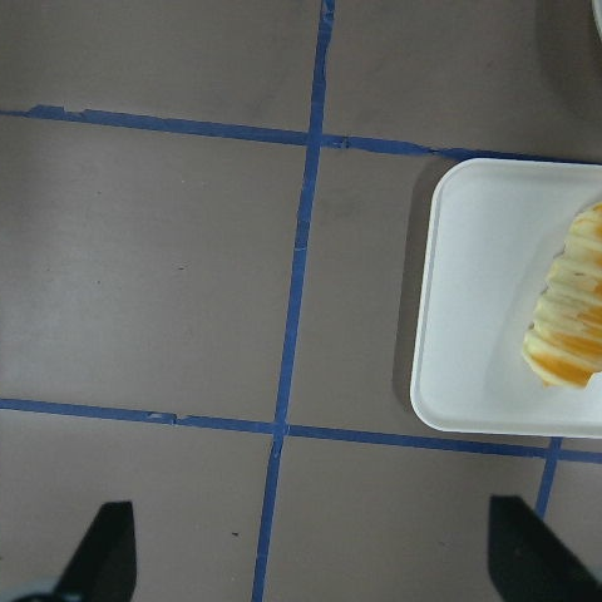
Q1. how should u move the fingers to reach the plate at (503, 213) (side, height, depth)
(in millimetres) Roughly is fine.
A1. right 174 millimetres, up 99 millimetres and forward 304 millimetres

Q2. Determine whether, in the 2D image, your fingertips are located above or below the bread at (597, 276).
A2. below

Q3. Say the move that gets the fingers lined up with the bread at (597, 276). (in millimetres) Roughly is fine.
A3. right 231 millimetres and up 51 millimetres

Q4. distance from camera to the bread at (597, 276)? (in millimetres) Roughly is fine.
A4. 425 millimetres

